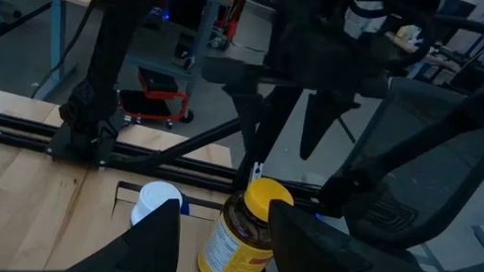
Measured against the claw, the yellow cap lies right.
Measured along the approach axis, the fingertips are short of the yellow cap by 17.4 cm.
